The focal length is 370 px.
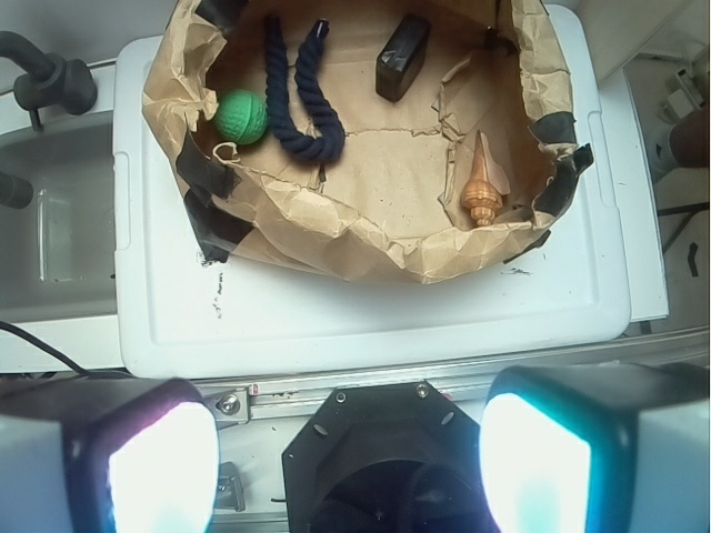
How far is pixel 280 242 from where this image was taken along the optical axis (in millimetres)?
203

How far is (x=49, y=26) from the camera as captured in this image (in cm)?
30.0

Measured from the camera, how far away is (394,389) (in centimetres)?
28.3

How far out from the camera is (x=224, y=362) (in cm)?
29.7

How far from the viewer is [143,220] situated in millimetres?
307

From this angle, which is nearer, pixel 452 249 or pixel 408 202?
pixel 452 249

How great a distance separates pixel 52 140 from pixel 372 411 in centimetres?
40.8

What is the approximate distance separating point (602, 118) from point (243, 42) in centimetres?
31.9

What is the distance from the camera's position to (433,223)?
0.30 metres

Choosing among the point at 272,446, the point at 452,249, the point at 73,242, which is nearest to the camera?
the point at 452,249

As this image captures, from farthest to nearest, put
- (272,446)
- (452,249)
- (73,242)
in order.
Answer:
(73,242)
(272,446)
(452,249)

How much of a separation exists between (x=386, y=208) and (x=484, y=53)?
6.20 inches

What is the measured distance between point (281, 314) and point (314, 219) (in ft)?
0.46

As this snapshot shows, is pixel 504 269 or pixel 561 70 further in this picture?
pixel 504 269

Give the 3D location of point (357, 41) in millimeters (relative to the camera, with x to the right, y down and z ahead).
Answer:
(17, -205, 317)

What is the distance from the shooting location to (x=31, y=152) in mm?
360

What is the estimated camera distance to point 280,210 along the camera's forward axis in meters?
0.18

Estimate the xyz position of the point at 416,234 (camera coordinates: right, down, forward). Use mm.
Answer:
(64, -30, 297)

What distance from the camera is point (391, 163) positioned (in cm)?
30.8

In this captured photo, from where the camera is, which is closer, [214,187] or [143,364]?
[214,187]

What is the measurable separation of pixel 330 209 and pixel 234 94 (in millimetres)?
166

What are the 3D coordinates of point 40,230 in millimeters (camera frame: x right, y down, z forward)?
(-315, -44, 367)

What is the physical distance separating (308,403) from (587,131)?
0.33 m
